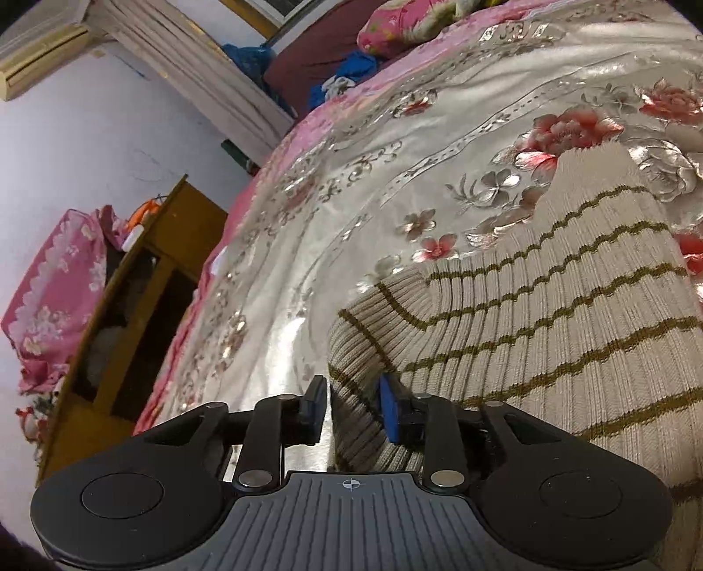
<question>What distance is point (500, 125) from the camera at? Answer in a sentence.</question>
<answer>It's roughly 0.286 metres from the lens.</answer>
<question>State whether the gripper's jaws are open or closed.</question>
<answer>Open, with a gap between them.</answer>
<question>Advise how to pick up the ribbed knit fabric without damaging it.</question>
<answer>Pinch a fold gently, avoiding snags.</answer>
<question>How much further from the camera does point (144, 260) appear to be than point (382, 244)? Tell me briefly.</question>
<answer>Around 0.746 metres deeper.</answer>
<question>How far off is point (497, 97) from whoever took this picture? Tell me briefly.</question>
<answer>0.315 metres, roughly.</answer>
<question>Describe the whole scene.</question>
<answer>A black gripper is over a bed with a shiny, pale cover decorated with red and silver flowers, and a beige ribbed knit item with dark stripes lies in front of it. The view is tilted, with a wooden piece of furniture and a pink patterned cloth to the left. A pale wall, a curtain and some colorful fabrics are in the background.</answer>
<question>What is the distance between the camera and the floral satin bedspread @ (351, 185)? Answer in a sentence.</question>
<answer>The floral satin bedspread @ (351, 185) sits about 0.415 metres away.</answer>
